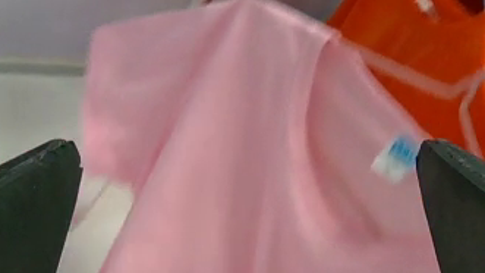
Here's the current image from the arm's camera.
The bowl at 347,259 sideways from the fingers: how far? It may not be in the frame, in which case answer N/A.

N/A

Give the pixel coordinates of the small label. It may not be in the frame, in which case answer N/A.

396,156

